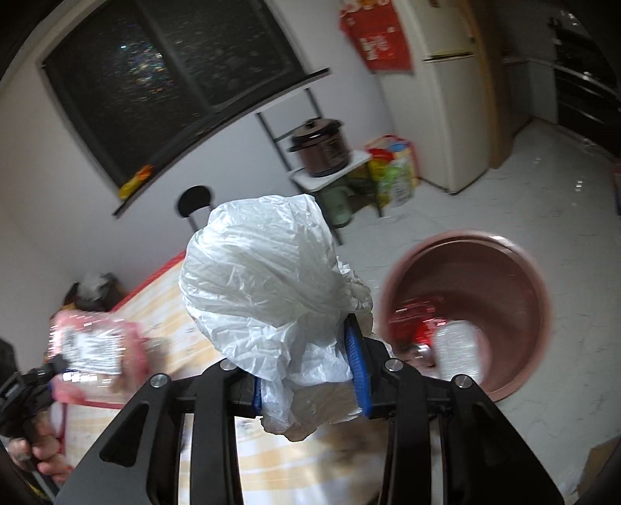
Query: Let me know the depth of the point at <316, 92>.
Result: 47.4 inches
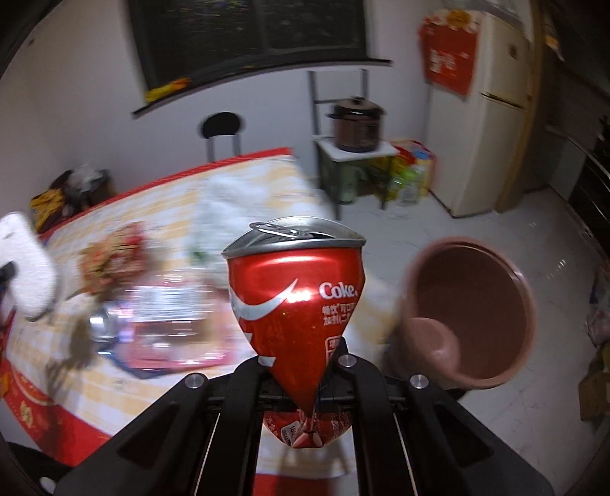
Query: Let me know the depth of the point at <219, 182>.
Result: 19.5 inches
